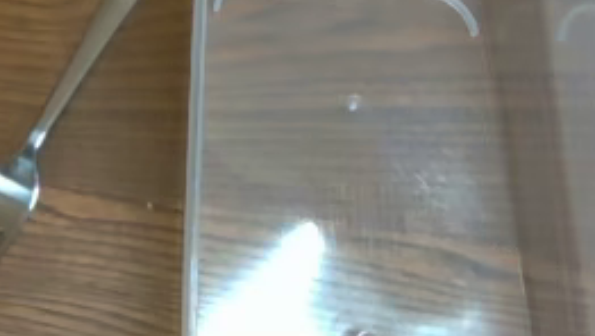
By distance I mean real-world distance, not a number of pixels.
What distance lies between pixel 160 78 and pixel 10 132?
7.8 centimetres

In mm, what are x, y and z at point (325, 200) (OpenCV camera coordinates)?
(12, 16, 363)

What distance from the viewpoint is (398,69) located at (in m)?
0.400

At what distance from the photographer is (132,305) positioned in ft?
1.057

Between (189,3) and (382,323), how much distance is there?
18.7 centimetres

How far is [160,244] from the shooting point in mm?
335

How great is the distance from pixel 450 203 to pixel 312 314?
3.62 inches

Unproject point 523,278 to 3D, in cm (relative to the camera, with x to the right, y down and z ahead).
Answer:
(10.6, 5.2, 37.5)

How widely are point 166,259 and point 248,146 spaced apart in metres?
0.070

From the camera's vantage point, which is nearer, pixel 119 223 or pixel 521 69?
pixel 119 223

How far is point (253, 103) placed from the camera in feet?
1.220

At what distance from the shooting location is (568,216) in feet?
1.292

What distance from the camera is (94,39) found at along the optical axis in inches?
14.22

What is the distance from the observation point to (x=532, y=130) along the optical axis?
406 millimetres

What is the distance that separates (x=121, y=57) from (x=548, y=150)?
0.226m

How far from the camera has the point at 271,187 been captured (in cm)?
35.8

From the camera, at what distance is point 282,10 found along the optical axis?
15.60 inches

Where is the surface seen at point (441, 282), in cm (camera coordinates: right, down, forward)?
(6.6, 5.3, 36.3)

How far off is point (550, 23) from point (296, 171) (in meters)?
0.168
